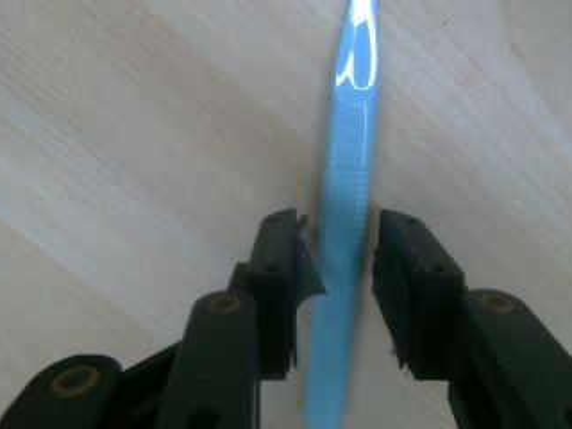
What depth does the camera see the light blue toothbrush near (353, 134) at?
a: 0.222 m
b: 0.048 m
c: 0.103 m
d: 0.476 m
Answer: c
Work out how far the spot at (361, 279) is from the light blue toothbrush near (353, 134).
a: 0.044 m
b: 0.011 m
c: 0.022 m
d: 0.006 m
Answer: a
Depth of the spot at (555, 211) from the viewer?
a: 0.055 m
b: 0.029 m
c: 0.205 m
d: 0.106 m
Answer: d
